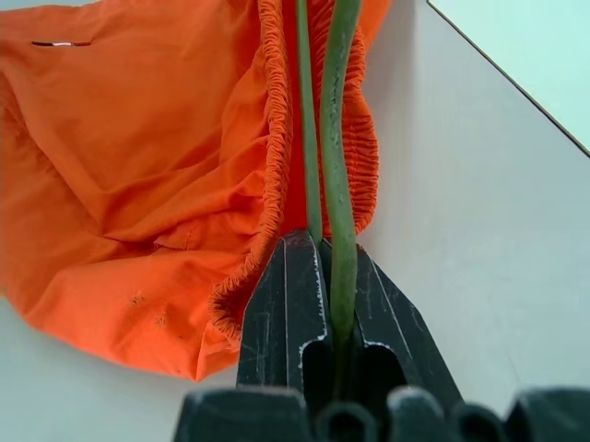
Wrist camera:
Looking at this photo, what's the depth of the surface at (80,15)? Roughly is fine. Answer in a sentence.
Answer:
The surface at (80,15) lies at roughly 291 mm from the camera.
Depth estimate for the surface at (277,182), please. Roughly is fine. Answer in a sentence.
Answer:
The estimated depth of the surface at (277,182) from the camera is 93 mm.
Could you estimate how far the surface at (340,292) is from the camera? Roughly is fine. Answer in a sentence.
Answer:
The surface at (340,292) sits 66 mm from the camera.
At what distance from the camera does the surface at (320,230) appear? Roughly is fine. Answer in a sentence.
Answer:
Relative to the camera, the surface at (320,230) sits at a depth of 84 mm.
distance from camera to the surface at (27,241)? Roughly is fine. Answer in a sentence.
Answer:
The distance from the camera to the surface at (27,241) is 183 mm.
